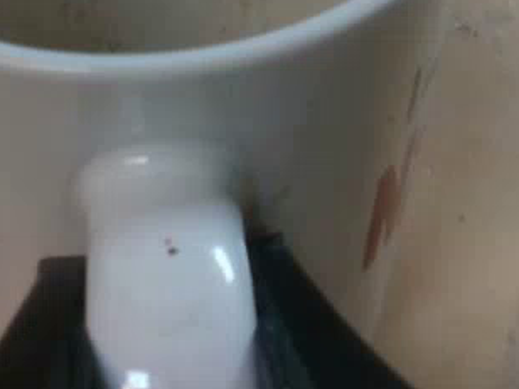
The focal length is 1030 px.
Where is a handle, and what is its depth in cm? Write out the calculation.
Position in the image: (169, 288)
Edges: (86, 316), (254, 306)
Size in the image = sqrt((254 - 86)^2 + (316 - 306)^2) = 168 px
True size ≈ 1.5 cm
Distance = focal length * true size / size in the image = 1030 * 1.5 / 168 = 9.2 cm
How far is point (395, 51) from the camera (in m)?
0.12
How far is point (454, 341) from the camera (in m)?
0.19
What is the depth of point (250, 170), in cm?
11.8
